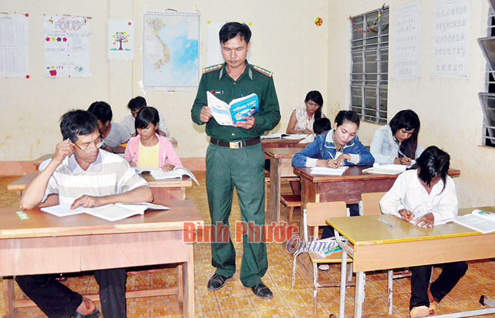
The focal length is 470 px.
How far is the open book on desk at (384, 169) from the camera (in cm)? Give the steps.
Edge pixels: (363, 169), (404, 171)
Real span ≈ 31.0 cm
Span in the image = √((404 − 363)² + (171 − 169)²) = 41 px
Depth = focal length × real span ÷ span in the image = 470 × 31.0 ÷ 41 = 355.4 cm
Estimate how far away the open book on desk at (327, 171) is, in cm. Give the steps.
Edge pixels: (310, 171), (345, 170)
Real span ≈ 26.4 cm
Span in the image = √((345 − 310)² + (171 − 170)²) = 35 px
Depth = focal length × real span ÷ span in the image = 470 × 26.4 ÷ 35 = 354.5 cm
